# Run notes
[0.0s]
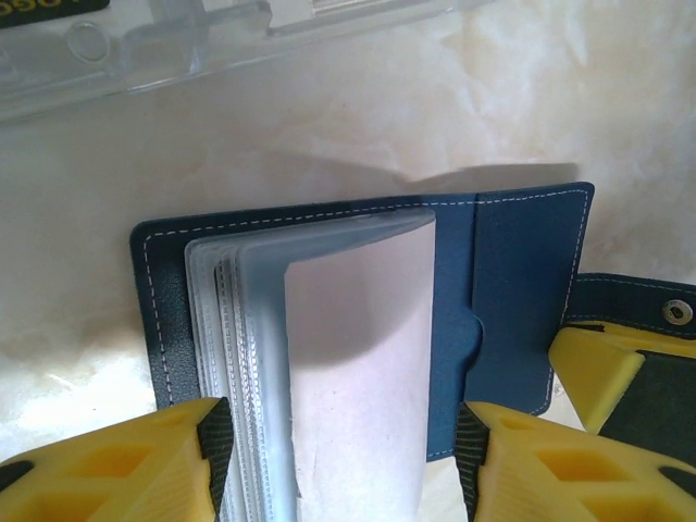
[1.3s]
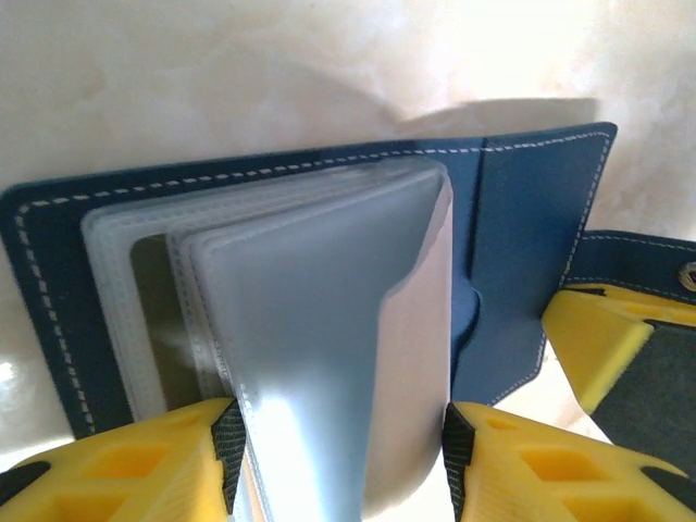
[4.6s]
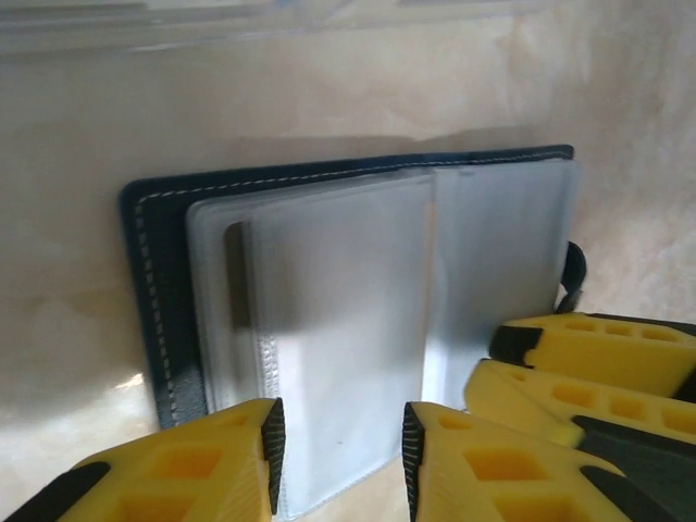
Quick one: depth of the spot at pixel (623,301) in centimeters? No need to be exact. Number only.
27
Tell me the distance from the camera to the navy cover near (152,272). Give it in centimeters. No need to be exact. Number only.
9
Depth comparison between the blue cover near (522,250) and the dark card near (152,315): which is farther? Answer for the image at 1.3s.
blue cover
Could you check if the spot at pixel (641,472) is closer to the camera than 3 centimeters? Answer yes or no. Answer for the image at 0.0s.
No.
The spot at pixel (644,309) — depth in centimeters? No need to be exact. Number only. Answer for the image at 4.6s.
30
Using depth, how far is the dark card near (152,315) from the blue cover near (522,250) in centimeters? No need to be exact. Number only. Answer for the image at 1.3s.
11
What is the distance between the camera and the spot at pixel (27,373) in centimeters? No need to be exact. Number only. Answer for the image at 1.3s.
8
